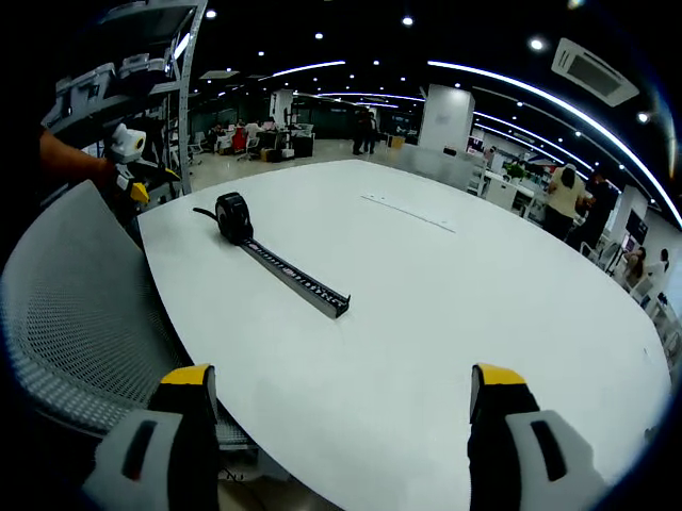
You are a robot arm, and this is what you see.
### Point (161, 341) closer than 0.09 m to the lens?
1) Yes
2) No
2

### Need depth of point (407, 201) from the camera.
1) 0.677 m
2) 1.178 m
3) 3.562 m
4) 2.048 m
1

